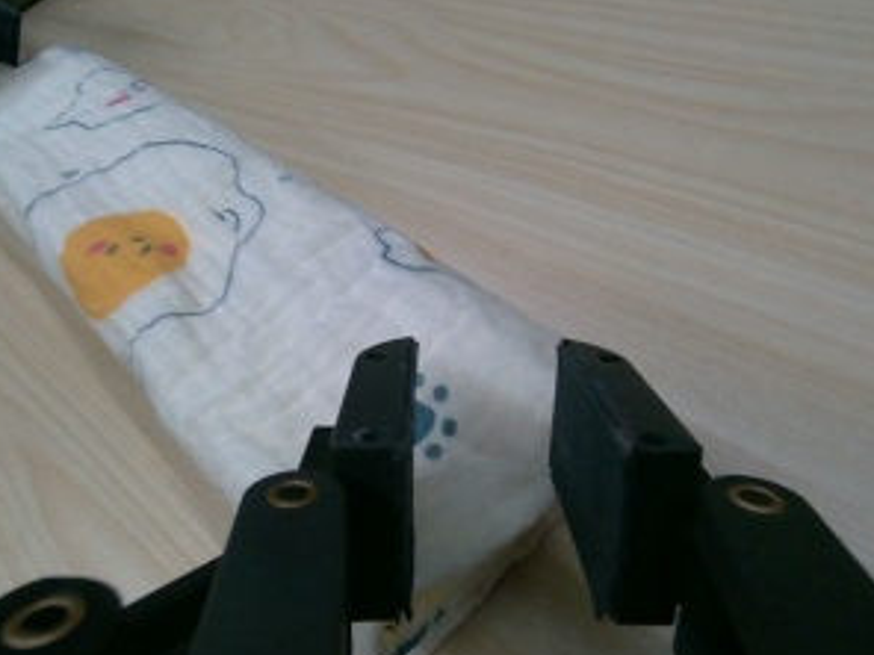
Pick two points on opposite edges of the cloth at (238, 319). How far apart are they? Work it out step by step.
Actual size: about 6.2 cm
Edge pixels: (147, 397), (363, 213)
Size in pixels = sqrt((363 - 147)^2 + (397 - 213)^2) = 284 px
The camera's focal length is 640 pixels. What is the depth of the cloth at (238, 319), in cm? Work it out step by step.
Depth = focal length * actual size / size in pixels = 640 * 6.2 / 284 = 14.0 cm
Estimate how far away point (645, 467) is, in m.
0.068
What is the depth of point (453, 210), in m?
0.183
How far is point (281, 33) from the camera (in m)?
0.272
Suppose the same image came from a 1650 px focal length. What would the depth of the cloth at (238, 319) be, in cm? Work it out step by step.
Depth = focal length * actual size / size in pixels = 1650 * 6.2 / 284 = 36.0 cm
